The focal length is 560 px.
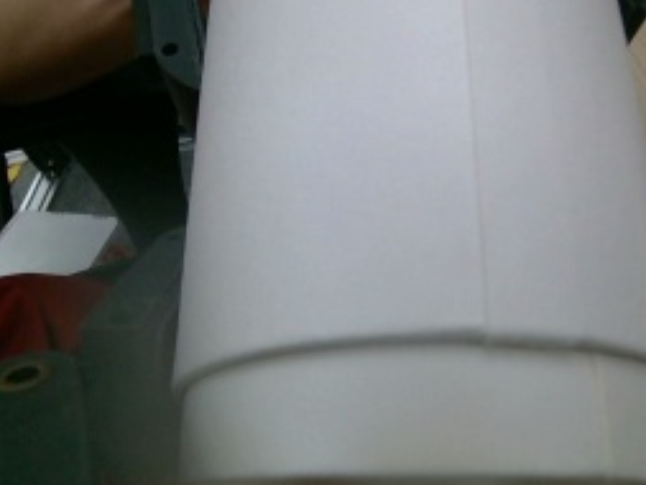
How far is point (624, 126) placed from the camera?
69 mm

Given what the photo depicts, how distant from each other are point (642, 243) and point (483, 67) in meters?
0.028

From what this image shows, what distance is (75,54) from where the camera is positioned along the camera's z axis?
13.70 inches

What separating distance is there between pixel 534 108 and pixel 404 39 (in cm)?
1.7

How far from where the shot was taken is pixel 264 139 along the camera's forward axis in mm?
67

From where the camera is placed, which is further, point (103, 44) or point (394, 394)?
point (103, 44)

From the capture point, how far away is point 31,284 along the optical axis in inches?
14.84

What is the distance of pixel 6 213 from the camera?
1.428 m

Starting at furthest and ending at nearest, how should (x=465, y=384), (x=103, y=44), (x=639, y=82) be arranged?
(x=103, y=44), (x=639, y=82), (x=465, y=384)

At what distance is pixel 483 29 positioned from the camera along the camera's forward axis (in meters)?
0.063

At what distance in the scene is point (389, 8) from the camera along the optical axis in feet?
0.210

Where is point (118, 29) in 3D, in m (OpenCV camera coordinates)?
(-0.121, -0.127, 0.331)

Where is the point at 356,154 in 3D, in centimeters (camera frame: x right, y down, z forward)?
(0.4, -1.0, 6.1)

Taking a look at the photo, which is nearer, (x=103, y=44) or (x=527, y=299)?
(x=527, y=299)

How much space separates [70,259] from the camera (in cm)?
108.5

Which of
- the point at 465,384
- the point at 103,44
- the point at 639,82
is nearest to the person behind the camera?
the point at 465,384

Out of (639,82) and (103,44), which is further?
(103,44)

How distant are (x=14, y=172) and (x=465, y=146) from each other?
1.824 metres

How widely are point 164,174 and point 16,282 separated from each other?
0.501ft

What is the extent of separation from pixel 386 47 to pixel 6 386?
5.8 centimetres

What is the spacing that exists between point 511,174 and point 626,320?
2.0cm

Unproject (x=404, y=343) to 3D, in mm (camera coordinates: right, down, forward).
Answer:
(8, 10, 54)

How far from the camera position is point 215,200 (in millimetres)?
70
